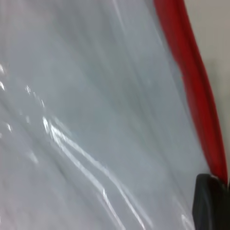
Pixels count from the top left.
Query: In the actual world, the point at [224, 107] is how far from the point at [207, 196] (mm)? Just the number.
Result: 119
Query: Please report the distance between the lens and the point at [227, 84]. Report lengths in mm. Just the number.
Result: 218
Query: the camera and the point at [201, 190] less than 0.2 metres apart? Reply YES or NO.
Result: YES
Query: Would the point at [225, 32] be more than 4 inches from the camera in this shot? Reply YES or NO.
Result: YES
